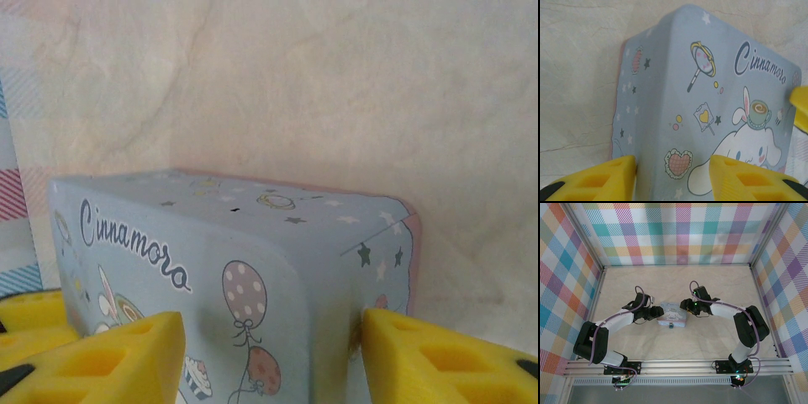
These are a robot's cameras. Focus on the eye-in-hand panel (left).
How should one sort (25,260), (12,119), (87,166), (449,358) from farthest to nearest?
(25,260)
(12,119)
(87,166)
(449,358)

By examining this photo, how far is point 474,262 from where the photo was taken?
0.371ft

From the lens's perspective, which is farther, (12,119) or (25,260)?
(25,260)

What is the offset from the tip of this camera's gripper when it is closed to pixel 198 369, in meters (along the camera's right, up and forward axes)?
(-0.021, -0.015, 0.006)

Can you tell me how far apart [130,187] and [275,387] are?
0.10 meters

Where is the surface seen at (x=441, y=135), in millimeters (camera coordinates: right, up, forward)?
(61, 23, 113)

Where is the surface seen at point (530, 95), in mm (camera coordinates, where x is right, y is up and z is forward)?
(77, 31, 96)

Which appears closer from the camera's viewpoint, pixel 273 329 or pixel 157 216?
pixel 273 329

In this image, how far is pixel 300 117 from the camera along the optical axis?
150 millimetres

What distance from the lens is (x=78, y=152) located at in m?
0.34

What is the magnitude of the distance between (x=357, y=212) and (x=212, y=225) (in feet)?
0.15

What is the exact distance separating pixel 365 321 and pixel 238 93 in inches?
5.14

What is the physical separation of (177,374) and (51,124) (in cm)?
39.1

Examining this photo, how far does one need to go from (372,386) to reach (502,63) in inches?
3.95

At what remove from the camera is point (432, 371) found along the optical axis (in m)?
0.06

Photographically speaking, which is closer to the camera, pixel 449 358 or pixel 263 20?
pixel 449 358

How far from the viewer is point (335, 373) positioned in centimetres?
8.0

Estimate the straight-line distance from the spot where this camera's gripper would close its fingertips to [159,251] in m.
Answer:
0.04

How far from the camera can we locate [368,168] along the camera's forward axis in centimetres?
13.3

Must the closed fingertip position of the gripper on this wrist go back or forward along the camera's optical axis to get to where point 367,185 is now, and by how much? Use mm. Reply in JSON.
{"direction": "forward", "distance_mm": 42}

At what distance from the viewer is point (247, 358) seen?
8.3cm

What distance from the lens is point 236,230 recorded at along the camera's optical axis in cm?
8.3

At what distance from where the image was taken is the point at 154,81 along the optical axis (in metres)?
0.22

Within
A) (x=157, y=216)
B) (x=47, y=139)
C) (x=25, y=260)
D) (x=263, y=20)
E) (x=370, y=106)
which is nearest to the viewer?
(x=157, y=216)

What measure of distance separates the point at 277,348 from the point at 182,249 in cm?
3.8

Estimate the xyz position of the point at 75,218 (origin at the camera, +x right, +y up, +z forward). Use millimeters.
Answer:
(-87, -7, 150)

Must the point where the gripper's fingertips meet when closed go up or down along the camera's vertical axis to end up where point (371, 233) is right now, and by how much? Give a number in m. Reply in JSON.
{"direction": "up", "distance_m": 0.027}
